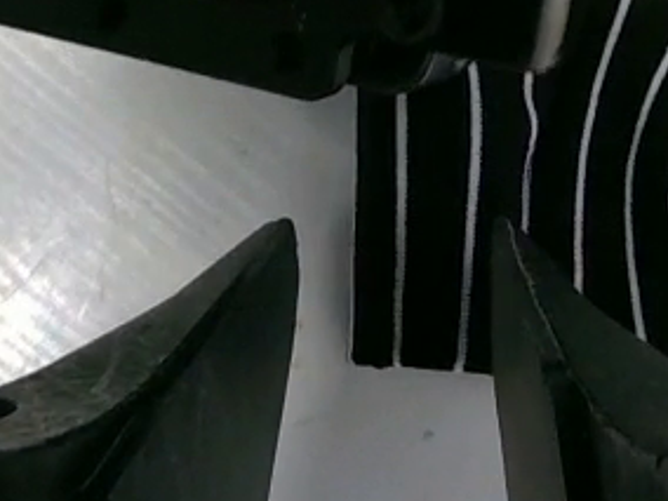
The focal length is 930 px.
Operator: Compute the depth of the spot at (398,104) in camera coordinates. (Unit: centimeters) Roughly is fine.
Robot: 18 centimeters
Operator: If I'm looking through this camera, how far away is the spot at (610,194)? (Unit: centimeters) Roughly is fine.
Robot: 18 centimeters
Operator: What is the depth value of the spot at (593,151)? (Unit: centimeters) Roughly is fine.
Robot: 18 centimeters
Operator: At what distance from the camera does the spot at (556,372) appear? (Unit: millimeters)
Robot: 87 millimeters
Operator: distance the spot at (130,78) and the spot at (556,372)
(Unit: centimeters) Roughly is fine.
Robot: 12 centimeters
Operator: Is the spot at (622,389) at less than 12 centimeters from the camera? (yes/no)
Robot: Yes
